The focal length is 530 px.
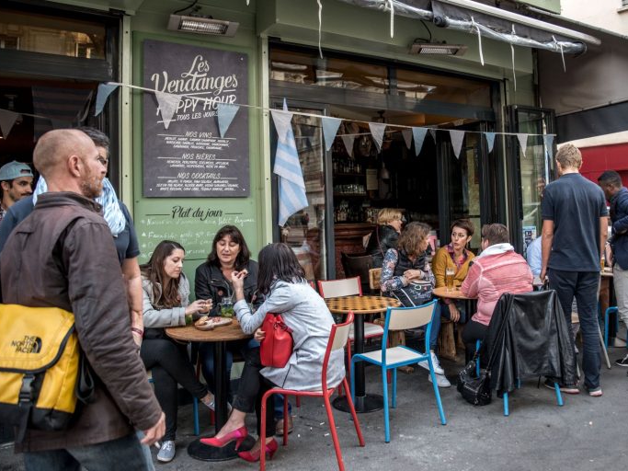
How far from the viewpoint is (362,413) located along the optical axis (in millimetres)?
4177

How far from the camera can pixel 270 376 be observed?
3.27 metres

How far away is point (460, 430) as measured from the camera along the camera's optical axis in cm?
380

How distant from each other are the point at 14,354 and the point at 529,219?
22.6 feet

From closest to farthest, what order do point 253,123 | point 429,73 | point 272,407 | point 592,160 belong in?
1. point 272,407
2. point 253,123
3. point 429,73
4. point 592,160

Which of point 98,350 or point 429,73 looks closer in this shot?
point 98,350

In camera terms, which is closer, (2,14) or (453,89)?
(2,14)

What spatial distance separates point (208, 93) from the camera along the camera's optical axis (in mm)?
4895

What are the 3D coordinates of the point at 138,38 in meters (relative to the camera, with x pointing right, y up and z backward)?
(-1.52, 1.71, -4.62)

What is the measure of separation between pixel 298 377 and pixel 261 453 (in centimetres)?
48

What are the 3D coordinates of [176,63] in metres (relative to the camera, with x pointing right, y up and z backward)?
(-1.23, 1.53, -4.74)

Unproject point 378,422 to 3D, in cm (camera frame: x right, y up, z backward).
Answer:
(49, -142, -400)

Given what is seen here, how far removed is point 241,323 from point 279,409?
0.78 metres

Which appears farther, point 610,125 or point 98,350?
point 610,125

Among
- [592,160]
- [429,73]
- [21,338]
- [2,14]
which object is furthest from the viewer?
[592,160]

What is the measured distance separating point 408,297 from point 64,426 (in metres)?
3.80

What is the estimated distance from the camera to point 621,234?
17.0 feet

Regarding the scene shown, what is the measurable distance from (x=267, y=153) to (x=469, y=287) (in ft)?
7.46

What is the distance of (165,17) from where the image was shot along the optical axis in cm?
472

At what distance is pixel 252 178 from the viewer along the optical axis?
5.14m

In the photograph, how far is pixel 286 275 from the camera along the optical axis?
3363mm

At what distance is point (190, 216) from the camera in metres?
4.80

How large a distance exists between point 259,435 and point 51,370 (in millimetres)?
1987
